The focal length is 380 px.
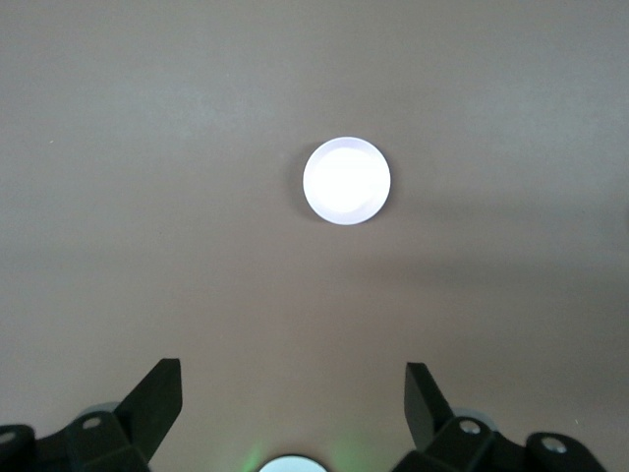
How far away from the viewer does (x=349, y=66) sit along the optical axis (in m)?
0.532

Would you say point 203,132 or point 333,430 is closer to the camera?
point 203,132

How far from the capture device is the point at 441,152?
21.73 inches

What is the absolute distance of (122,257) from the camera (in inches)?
23.57

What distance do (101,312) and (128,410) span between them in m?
0.587

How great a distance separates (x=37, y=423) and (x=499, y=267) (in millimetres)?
826

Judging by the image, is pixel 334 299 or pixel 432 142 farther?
pixel 334 299

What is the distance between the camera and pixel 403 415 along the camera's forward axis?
0.635 metres

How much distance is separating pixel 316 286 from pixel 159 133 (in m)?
0.329

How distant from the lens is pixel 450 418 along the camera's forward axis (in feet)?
0.374

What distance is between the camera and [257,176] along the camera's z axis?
567 mm

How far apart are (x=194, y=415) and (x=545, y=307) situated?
23.88 inches

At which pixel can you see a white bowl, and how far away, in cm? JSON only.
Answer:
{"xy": [346, 181], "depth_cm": 56.1}

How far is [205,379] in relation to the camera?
0.637 m

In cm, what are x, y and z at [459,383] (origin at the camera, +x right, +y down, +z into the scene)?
(23.3, 23.4, 62.1)

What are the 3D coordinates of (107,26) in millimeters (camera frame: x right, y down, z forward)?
(-294, -300, 529)

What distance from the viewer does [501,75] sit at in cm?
52.7
